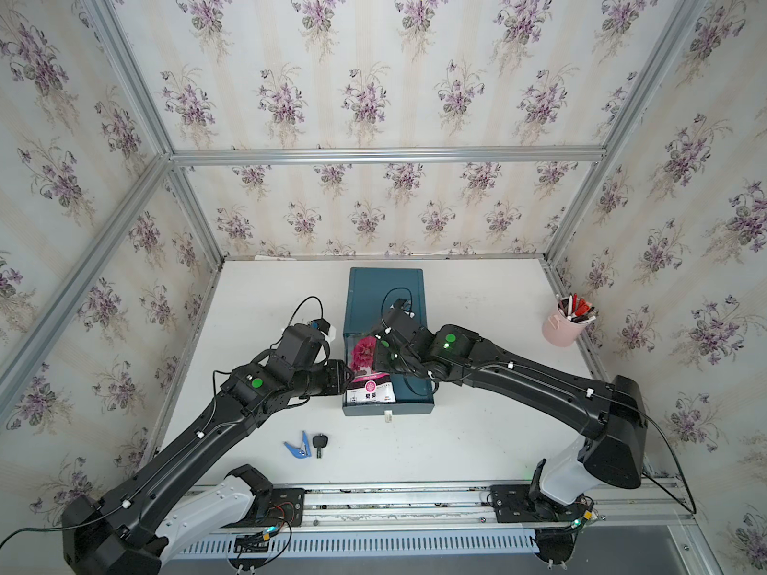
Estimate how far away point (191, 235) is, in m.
1.107
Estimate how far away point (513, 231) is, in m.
1.195
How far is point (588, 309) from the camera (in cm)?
93.1
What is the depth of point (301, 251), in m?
1.244
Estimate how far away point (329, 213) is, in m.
1.139
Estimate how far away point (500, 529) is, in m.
0.730
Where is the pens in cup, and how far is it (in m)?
(576, 310), 0.969 m
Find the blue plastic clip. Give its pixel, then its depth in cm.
(304, 452), 80.1 cm
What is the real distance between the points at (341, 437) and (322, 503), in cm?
14.1
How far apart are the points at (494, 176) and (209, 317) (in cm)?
96.4
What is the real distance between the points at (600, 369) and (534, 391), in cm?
71.8
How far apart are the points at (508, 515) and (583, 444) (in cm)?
32.8
